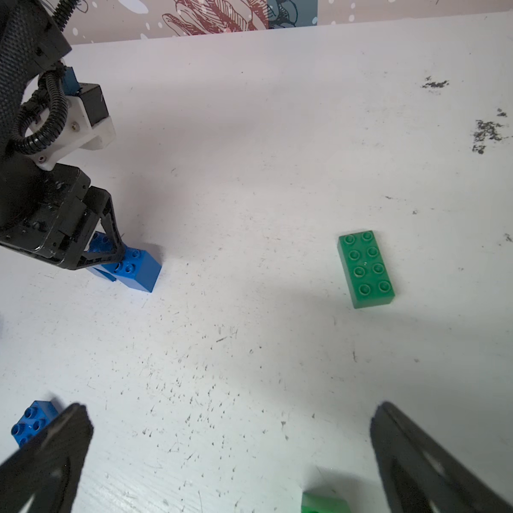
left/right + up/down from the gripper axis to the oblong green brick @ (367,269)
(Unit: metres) right by 0.121 m and down by 0.041 m
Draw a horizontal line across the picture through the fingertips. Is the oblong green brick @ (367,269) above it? yes
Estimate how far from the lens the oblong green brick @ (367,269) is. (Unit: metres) 0.261 m
